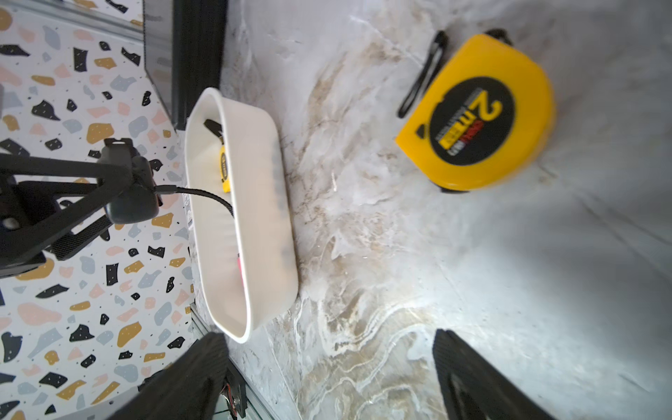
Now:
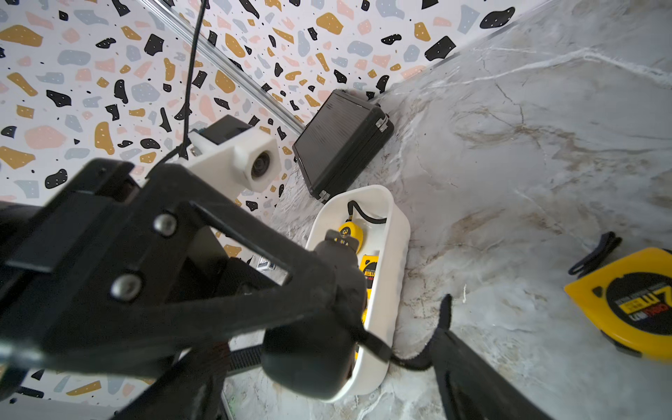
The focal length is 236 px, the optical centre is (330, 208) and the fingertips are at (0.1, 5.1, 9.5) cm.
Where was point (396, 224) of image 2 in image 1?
[241, 128]
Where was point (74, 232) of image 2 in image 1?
out of view
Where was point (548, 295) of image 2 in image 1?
[397, 150]
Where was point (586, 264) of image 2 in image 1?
[414, 96]
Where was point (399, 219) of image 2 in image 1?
[250, 120]
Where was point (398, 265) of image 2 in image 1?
[266, 175]
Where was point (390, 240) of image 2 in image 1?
[236, 150]
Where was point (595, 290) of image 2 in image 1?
[418, 131]
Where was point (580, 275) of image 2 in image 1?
[410, 114]
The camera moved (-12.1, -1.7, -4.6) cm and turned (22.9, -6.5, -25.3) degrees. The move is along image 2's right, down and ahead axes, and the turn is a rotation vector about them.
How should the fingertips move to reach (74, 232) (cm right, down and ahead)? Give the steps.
Same point in image 1: out of view, so can't triangulate
Depth by eye ≈ 7.8 cm
Right of the camera = (x − centre x) × depth ÷ focal length = (74 − 330) × 7.8 ÷ 236 = -8.5 cm
Down from the camera = (y − centre y) × depth ÷ focal length = (232 − 208) × 7.8 ÷ 236 = 0.8 cm
Offset = (right, down, depth) − fingertips = (-8.5, 0.8, 7.8) − (0.1, 5.1, 9.5) = (-8.6, -4.3, -1.7) cm
Between the fingers? no
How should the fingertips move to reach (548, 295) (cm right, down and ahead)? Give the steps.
Same point in image 1: (397, 150)
Lens distortion: small
Without the rotation = (397, 150) rotated by (-22.9, 6.5, 25.3) degrees = (426, 285)
Disparity in x = 426 − 548 = -122 px
Pixels from centre = 426 − 330 = 96 px
Depth = (focal length × move right − pixels from centre × move ahead) ÷ disparity = (236 × (-12.1) − 96 × (-4.6)) ÷ (-122) = (-2855.6 − (-441.6)) ÷ (-122) = -2414 ÷ (-122) = 19.8 cm
Right of the camera ≈ 18.3 cm
Down from the camera ≈ 6.8 cm
Offset = (right, down, depth) − fingertips = (18.3, 6.8, 19.8) − (0.1, 5.1, 9.5) = (18.2, 1.7, 10.3) cm
Between the fingers? no
